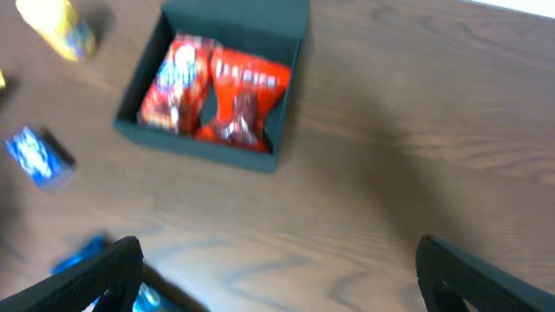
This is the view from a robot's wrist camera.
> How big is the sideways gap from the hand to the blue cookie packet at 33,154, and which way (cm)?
Left: 31.5 cm
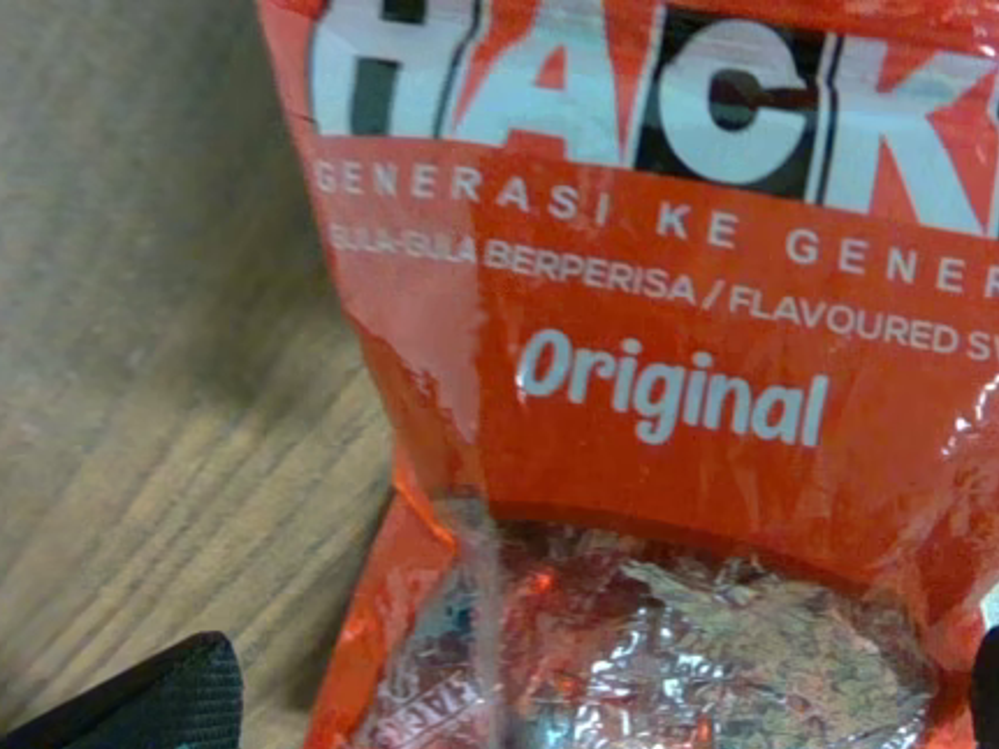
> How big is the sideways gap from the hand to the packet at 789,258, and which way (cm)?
Right: 1.9 cm
